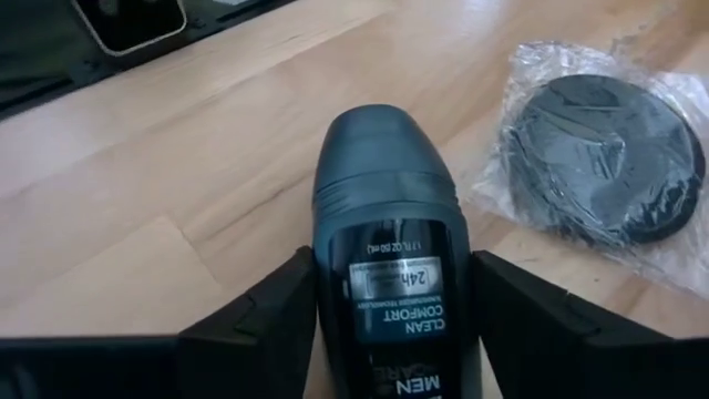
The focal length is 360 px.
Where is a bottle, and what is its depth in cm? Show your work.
Pixel: (390, 234)
Edges: (317, 262), (467, 247)
Span in the image = √((467 - 317)² + (262 - 247)²) = 151 px
Real span ≈ 4.0 cm
Depth = focal length × real span / span in the image = 360 × 4.0 / 151 = 9.5 cm
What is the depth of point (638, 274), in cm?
13.2
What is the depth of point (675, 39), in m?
0.218
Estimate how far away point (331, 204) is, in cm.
9.9
